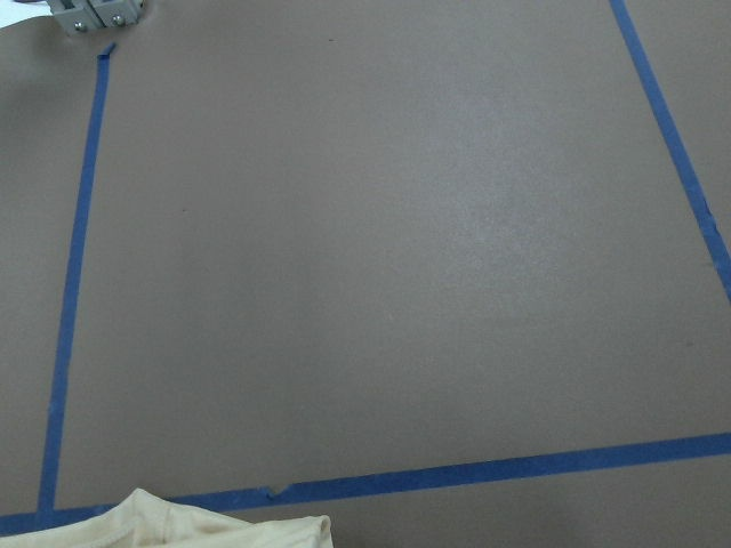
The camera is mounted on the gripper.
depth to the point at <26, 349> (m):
0.331
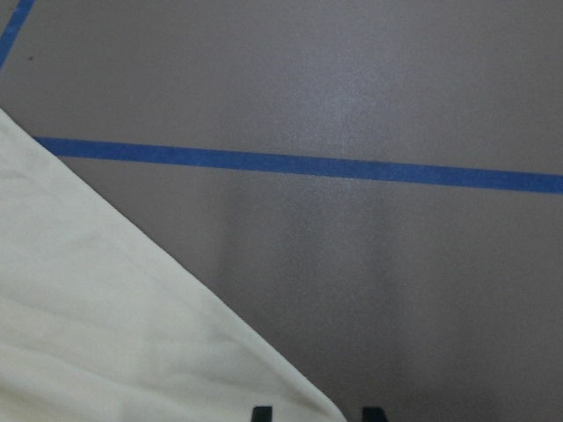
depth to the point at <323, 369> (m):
0.165
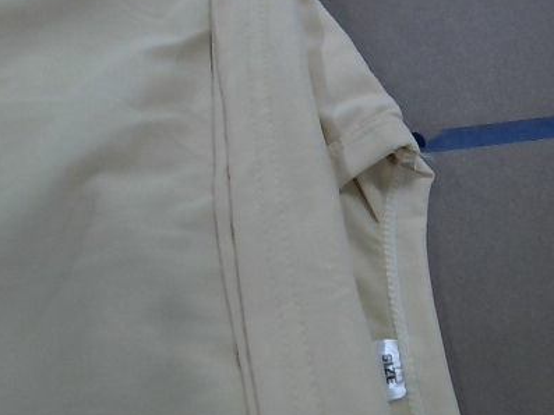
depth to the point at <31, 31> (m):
0.290
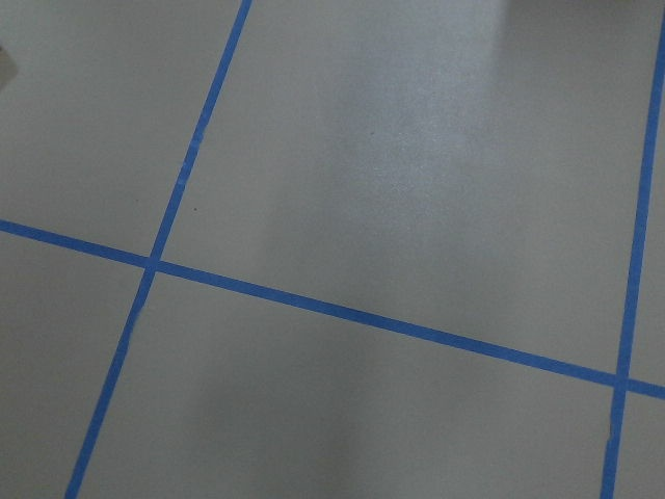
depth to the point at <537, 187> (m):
0.425
